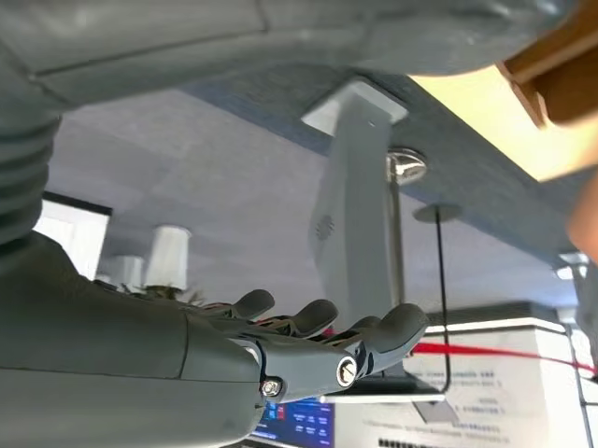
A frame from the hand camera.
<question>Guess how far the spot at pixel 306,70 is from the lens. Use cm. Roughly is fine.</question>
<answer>138</answer>
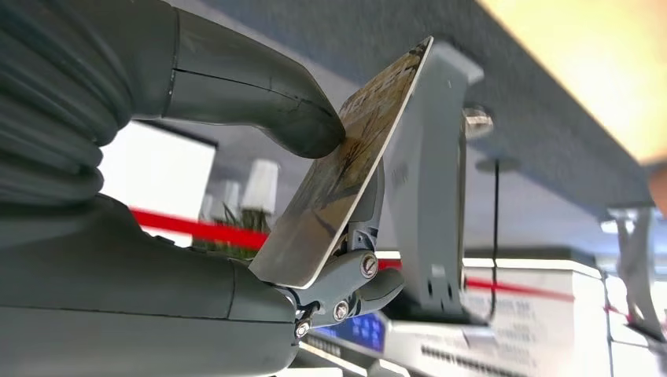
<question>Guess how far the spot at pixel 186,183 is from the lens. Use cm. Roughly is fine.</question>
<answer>243</answer>
